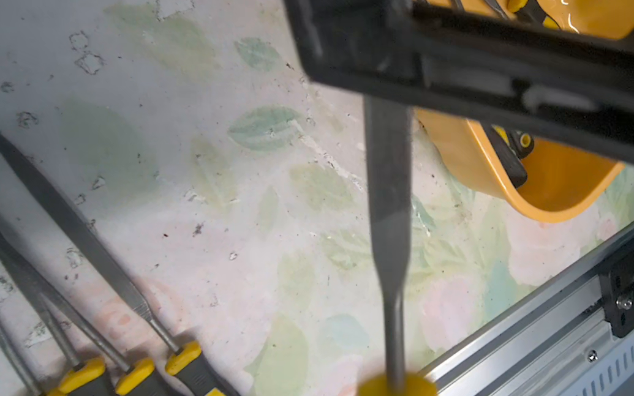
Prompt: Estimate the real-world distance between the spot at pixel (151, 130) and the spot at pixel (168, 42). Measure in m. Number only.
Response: 0.036

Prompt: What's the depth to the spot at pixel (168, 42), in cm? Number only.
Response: 19.6

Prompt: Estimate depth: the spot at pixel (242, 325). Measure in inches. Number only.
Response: 8.8

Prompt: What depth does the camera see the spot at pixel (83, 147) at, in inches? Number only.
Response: 7.6

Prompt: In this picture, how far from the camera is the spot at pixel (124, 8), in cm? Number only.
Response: 19.0

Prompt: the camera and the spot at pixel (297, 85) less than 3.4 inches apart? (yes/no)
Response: No.

